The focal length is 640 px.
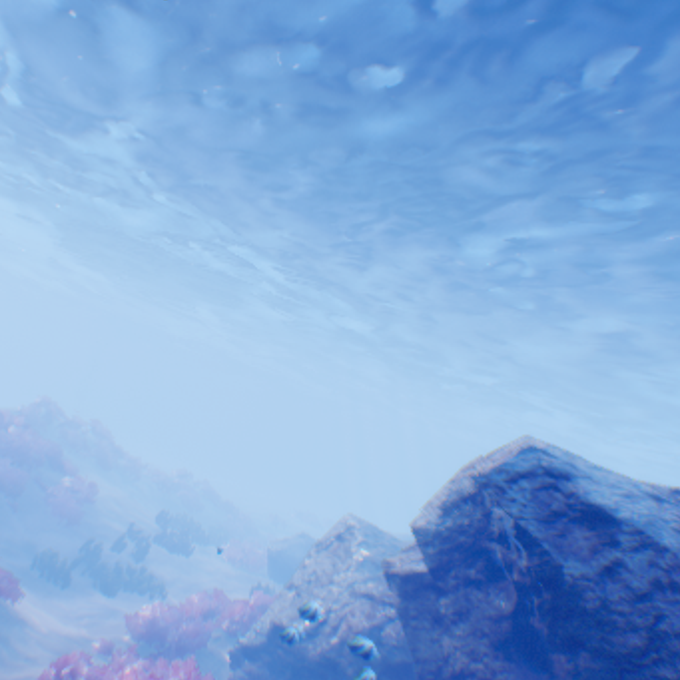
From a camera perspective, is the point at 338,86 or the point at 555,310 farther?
the point at 555,310

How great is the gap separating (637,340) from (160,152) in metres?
20.3

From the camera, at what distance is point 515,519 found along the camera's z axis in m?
6.67

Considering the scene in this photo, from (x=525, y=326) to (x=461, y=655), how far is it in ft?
78.4

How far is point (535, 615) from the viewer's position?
277 inches

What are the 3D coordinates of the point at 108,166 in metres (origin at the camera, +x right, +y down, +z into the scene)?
(-9.24, -6.96, 23.80)

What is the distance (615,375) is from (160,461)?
37691 mm

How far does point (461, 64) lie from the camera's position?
13.1m

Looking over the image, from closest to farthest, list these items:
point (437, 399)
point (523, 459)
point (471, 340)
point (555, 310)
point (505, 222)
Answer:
point (523, 459), point (505, 222), point (555, 310), point (471, 340), point (437, 399)

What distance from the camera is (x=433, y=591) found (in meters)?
8.41

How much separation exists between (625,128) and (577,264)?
8.20 m

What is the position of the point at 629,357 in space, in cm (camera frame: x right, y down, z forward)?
(1251, 56, 3101)

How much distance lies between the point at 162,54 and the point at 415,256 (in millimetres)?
12932

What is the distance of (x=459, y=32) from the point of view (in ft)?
39.9

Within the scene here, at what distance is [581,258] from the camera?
70.1ft

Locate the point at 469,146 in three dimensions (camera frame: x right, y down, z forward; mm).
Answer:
(3130, -4895, 16203)

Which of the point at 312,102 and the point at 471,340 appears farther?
the point at 471,340

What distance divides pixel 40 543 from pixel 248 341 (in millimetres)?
41835

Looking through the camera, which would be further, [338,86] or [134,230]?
[134,230]

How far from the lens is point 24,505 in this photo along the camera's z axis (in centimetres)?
1934

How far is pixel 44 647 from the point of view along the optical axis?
1149 cm

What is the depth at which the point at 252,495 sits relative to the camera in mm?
53787

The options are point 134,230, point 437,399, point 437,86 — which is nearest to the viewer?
point 437,86
